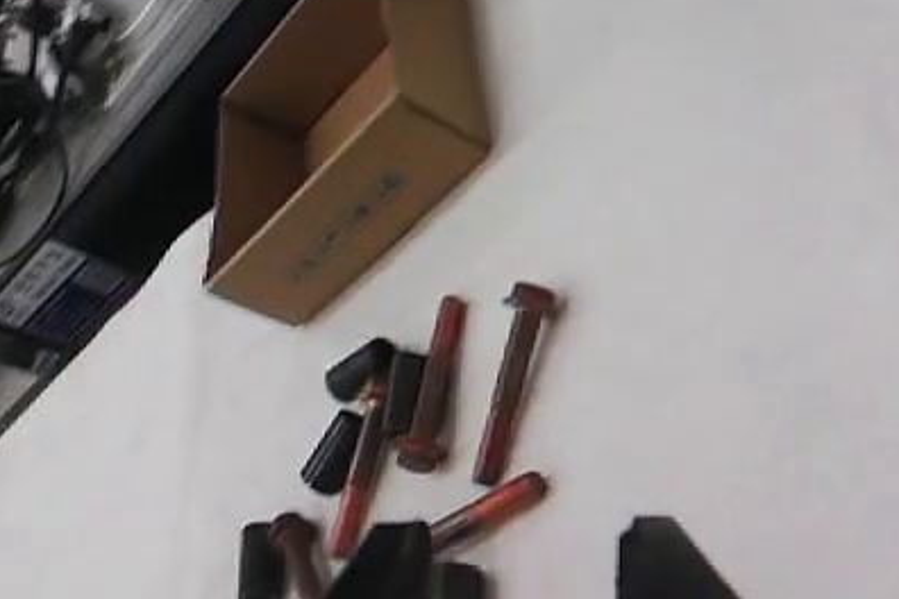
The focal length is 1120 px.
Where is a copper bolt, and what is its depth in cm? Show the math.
Pixel: (536, 302)
Edges: (474, 482), (538, 286)
Size in pixels = sqrt((538 - 474)**2 + (482 - 286)**2) = 206 px
True size ~ 6.9 cm
Distance = focal length * true size / size in pixels = 1120 * 6.9 / 206 = 37.5 cm
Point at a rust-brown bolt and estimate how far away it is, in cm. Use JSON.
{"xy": [293, 534], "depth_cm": 44.6}
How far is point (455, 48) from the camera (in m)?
0.49
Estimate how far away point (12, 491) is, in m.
0.79
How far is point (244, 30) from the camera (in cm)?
67.5
